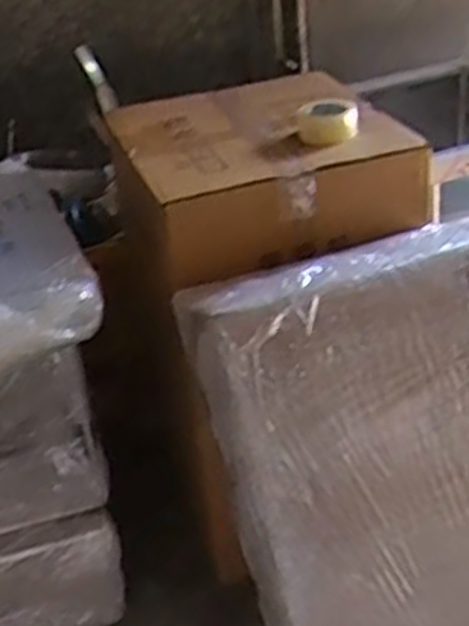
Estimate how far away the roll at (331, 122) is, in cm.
171.1
